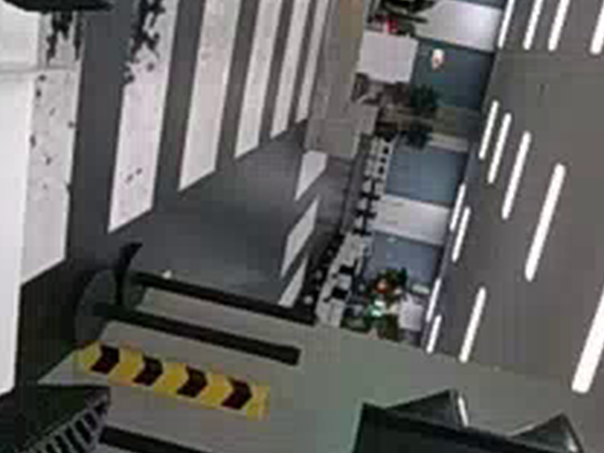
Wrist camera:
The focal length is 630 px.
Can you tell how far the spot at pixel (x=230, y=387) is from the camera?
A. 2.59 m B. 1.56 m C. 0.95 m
A
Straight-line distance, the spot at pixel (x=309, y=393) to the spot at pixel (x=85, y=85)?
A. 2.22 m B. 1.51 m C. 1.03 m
B
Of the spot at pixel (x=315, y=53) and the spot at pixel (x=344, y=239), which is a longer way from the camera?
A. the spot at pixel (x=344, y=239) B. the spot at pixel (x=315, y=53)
A
